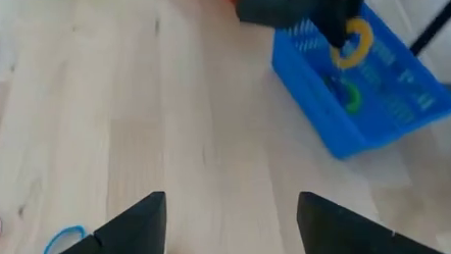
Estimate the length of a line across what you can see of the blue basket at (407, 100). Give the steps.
Actual size ≈ 11.7 cm
Edges: (304, 112), (404, 45)
Size in the image = √((404 - 304)² + (112 - 45)²) = 120 px
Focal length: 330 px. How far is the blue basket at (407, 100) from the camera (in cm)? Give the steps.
Depth = focal length × actual size / size in the image = 330 × 11.7 / 120 = 32.2 cm
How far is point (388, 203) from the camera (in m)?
0.301
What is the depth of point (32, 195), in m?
0.261
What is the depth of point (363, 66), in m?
0.361
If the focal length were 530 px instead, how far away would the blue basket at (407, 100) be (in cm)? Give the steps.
Depth = focal length × actual size / size in the image = 530 × 11.7 / 120 = 51.7 cm
